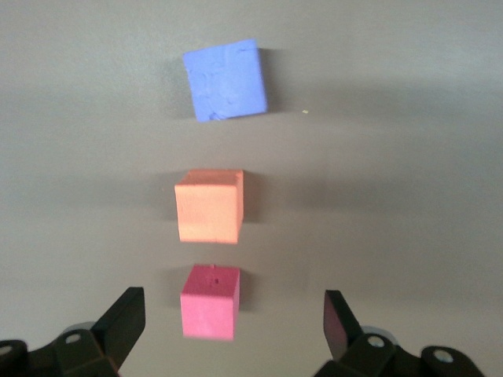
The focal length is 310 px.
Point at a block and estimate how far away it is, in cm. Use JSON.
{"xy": [225, 82], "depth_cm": 25.9}
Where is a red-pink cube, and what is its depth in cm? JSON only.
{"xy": [210, 294], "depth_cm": 34.1}
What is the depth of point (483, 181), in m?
0.329
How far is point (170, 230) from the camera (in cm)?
37.8
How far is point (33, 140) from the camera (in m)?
0.350
